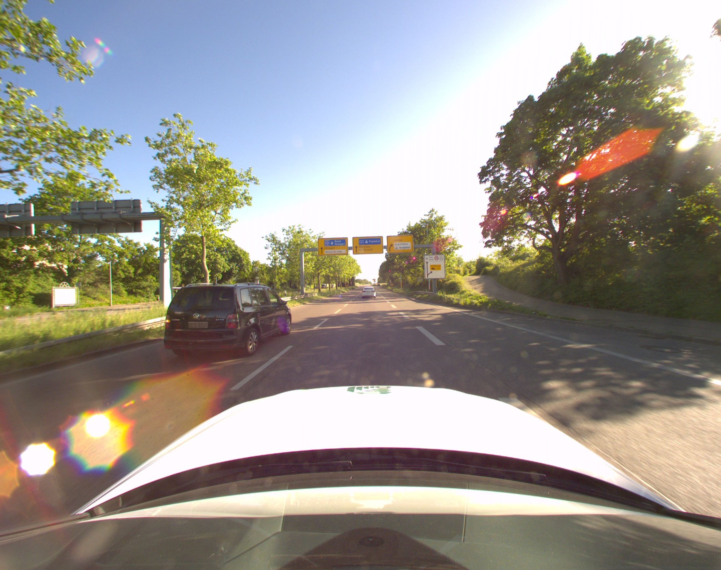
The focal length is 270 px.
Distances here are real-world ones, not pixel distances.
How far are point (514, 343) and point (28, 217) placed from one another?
2667 cm

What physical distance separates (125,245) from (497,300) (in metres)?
49.7

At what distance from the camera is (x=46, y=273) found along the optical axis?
3114cm

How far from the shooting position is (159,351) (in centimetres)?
464

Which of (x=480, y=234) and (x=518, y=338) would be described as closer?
(x=518, y=338)

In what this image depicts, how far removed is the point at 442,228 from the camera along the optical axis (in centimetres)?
3888

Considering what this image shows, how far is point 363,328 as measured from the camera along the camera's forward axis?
32.5 feet

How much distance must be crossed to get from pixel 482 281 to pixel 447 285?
3565 millimetres

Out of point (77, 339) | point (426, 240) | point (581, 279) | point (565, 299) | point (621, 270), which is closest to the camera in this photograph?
point (77, 339)

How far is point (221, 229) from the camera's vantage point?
17994mm

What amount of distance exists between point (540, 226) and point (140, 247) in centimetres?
5273

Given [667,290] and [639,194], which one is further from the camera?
[667,290]

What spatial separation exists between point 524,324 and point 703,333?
4376mm

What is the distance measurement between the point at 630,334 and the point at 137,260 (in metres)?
56.0

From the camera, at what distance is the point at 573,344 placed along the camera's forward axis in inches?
270

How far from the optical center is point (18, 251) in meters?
30.7

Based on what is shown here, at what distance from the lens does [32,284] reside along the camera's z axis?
29.0 metres

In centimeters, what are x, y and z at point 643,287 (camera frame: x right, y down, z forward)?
(1182, 18, 1148)

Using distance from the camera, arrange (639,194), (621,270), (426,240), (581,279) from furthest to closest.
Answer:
(426,240) → (581,279) → (621,270) → (639,194)

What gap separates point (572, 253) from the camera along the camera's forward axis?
1682 cm

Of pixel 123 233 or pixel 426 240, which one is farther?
pixel 426 240

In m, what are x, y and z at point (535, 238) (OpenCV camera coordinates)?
(12.84, -3.38, 20.34)

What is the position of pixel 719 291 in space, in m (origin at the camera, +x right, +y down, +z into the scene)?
(12.37, 0.27, 9.44)
